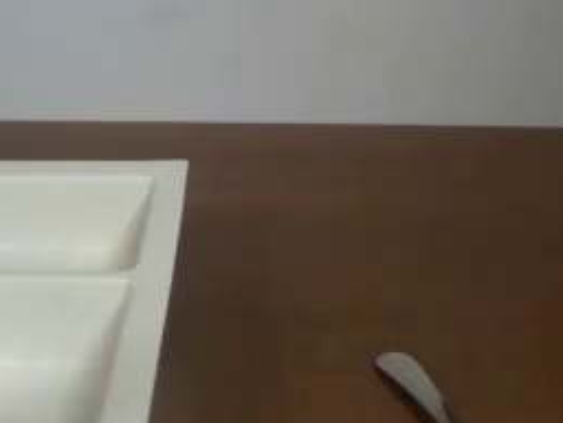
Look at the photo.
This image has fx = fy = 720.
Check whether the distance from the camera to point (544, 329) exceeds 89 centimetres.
nope
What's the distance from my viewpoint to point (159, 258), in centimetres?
approx. 36.4 centimetres
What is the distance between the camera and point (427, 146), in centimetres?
approx. 59.7 centimetres
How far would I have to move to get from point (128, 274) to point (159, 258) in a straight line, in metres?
approx. 0.022 metres
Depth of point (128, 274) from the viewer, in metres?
approx. 0.348 metres
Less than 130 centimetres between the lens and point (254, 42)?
yep
